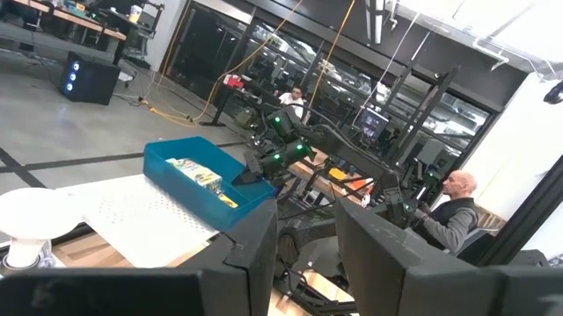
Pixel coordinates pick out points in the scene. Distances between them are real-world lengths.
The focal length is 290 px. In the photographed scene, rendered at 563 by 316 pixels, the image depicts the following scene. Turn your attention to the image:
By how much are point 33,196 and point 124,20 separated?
3.98 metres

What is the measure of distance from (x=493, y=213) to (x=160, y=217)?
14.770 feet

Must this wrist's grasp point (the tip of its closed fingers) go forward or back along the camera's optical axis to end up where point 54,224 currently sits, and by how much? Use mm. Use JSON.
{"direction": "forward", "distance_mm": 262}

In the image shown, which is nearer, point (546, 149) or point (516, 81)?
point (546, 149)

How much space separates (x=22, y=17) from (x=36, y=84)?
0.68 m

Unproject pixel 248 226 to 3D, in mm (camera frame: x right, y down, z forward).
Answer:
(-10, 18, 80)

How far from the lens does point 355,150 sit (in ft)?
2.18

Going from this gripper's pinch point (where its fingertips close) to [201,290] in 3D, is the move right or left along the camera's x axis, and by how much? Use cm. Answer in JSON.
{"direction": "left", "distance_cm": 2.0}

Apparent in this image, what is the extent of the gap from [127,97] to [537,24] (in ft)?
17.27

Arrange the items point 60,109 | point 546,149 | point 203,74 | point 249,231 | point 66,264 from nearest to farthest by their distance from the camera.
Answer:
point 249,231 → point 66,264 → point 60,109 → point 546,149 → point 203,74

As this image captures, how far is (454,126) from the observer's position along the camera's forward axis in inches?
165.67

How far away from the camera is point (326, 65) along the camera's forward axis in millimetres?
4535

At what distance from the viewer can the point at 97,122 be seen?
3.05 metres

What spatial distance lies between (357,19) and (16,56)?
14.967ft

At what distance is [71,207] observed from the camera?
1.339 feet

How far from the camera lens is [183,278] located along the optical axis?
3.5cm

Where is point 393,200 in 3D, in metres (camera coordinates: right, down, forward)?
(0.247, 0.089, 0.636)

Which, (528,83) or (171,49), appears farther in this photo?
(171,49)

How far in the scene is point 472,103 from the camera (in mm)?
4116

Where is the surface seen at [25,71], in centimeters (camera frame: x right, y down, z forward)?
(-296.1, -102.7, 322.8)

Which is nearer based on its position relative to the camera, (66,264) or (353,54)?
(66,264)

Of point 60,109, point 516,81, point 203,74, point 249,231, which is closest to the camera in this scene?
point 249,231

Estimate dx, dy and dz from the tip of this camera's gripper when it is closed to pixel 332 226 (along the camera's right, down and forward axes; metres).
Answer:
(0.111, 0.146, 0.601)

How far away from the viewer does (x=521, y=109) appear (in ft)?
12.19

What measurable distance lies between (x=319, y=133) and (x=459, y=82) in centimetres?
441.0

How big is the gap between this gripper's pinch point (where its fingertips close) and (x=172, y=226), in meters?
0.48

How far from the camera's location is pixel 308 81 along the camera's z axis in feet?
15.21
